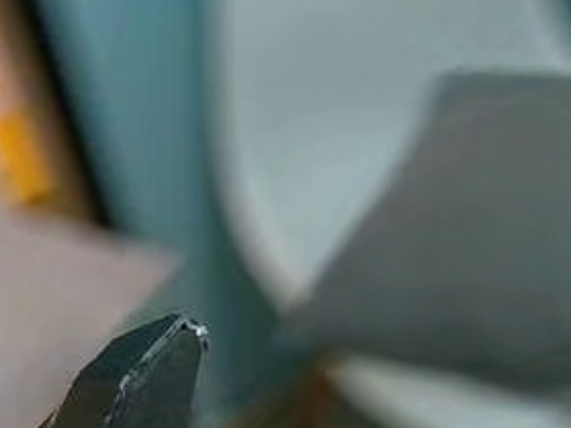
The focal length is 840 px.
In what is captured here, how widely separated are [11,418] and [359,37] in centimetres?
46.5

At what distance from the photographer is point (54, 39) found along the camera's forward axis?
2.379 ft

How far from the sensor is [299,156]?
2.576 feet

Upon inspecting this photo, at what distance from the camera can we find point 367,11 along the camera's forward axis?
0.794 meters

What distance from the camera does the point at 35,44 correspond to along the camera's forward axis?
0.734m

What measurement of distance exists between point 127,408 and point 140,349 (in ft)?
0.036

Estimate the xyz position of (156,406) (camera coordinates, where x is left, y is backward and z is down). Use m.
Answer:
(0.014, -0.096, 0.022)

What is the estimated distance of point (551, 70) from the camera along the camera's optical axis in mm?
843

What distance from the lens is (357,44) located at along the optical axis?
31.35 inches

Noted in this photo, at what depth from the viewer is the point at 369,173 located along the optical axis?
2.580 ft

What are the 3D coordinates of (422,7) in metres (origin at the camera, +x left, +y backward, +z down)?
(-0.134, -0.813, -0.201)

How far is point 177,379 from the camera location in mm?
104
